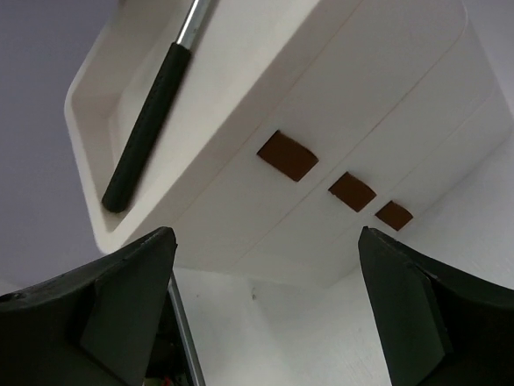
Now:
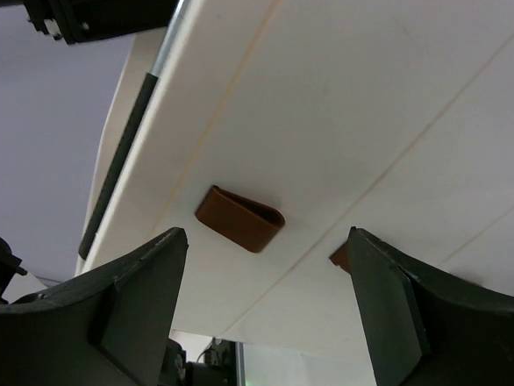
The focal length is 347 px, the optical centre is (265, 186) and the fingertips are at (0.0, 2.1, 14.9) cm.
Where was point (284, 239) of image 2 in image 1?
[307, 173]
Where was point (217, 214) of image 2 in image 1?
[274, 152]
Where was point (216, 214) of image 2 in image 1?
[273, 152]
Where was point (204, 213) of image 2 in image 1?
[265, 152]
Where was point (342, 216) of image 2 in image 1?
[348, 153]
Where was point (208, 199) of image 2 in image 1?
[270, 141]
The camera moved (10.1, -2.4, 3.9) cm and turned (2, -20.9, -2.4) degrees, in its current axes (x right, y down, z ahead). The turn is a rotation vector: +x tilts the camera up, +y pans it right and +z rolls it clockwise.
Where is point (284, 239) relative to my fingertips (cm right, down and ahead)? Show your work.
Same point in image 1: (307, 173)
Lens distortion: small
With the camera's turn undone = (307, 173) rotated by (-2, 20.9, 2.4) degrees = (448, 189)
Shift in x = 448 − 284 = 164 px
Pixels from centre = 448 − 265 = 183 px
Depth = (focal length × move right − pixels from centre × move ahead) ÷ shift = (347 × 10.1 − 183 × 3.9) ÷ 164 = (3504.7 − 713.7) ÷ 164 = 2791 ÷ 164 = 17.0 cm
Right of the camera = (x − centre x) × depth ÷ focal length = (284 − 265) × 17.0 ÷ 347 = 0.9 cm
Down from the camera = (y − centre y) × depth ÷ focal length = (239 − 186) × 17.0 ÷ 347 = 2.6 cm
Offset = (right, down, depth) − fingertips = (0.9, 2.6, 17.0) − (0.0, 2.1, 14.9) = (0.9, 0.5, 2.1) cm
Between the fingers? no
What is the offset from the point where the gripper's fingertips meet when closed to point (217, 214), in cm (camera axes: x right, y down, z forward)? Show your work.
Same point in image 1: (274, 152)
Lens distortion: small
With the camera's turn undone = (274, 152) rotated by (-2, 20.9, 2.4) degrees = (409, 165)
Shift in x = 409 − 217 = 192 px
Pixels from centre = 409 − 265 = 144 px
Depth = (focal length × move right − pixels from centre × move ahead) ÷ shift = (347 × 10.1 − 144 × 3.9) ÷ 192 = (3504.7 − 561.6) ÷ 192 = 2943.1 ÷ 192 = 15.3 cm
Right of the camera = (x − centre x) × depth ÷ focal length = (217 − 265) × 15.3 ÷ 347 = -2.1 cm
Down from the camera = (y − centre y) × depth ÷ focal length = (214 − 186) × 15.3 ÷ 347 = 1.2 cm
Offset = (right, down, depth) − fingertips = (-2.1, 1.2, 15.3) − (0.0, 2.1, 14.9) = (-2.1, -0.9, 0.4) cm
Between the fingers? maybe
